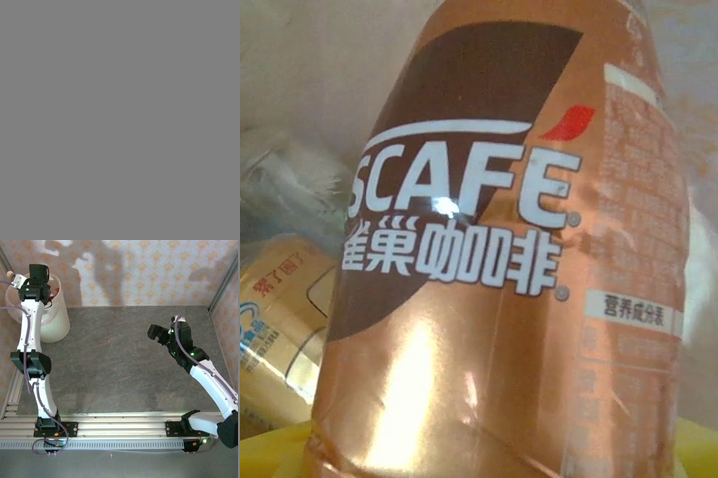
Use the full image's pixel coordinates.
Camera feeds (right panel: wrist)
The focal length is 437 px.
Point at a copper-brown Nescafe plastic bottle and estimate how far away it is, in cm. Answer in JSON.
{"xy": [501, 277], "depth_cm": 5.6}
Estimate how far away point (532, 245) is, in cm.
5.6
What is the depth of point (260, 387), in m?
0.107
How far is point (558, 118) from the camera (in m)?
0.061
